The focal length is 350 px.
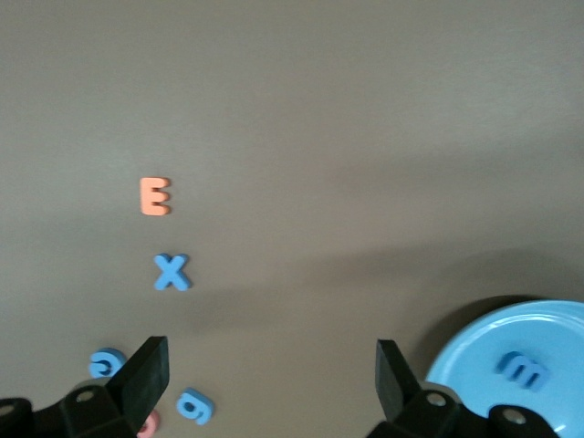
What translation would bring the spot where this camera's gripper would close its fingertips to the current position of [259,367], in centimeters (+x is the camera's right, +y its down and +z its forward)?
(-2.2, 7.0, 16.0)

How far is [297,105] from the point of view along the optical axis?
282 mm

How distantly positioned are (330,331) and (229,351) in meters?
0.10

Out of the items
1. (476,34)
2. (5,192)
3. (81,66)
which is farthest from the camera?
(5,192)

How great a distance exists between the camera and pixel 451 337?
1.009 ft

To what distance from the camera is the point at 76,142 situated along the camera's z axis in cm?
29.9

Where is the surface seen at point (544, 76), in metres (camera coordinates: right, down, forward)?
(0.190, -0.112, 0.267)

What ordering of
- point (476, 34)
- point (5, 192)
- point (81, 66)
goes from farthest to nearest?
1. point (5, 192)
2. point (81, 66)
3. point (476, 34)

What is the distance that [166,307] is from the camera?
0.32 metres

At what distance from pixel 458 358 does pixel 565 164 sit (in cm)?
17.9

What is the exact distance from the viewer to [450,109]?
0.28 m

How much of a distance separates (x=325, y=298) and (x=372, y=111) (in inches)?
6.33

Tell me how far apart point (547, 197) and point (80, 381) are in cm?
44.9

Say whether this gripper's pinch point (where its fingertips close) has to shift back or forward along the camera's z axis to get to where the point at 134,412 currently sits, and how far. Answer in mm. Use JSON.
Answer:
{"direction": "back", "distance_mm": 45}

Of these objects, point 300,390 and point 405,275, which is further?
point 300,390

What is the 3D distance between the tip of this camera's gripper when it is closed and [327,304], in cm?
15.0

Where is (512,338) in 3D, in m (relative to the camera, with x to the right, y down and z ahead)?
(0.184, 0.098, 0.297)

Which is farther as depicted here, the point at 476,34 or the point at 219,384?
the point at 219,384

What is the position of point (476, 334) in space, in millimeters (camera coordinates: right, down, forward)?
(151, 93, 292)

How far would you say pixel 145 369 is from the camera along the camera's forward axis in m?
0.13

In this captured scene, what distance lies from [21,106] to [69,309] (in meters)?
0.18

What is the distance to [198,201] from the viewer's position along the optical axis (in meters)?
0.30

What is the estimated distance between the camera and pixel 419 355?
1.024ft

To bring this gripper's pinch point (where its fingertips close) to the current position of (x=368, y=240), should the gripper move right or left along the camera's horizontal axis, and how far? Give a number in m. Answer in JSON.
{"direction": "right", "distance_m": 0.072}

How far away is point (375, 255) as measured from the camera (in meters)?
0.30

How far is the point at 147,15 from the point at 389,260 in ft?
0.91

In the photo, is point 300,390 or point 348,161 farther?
point 300,390
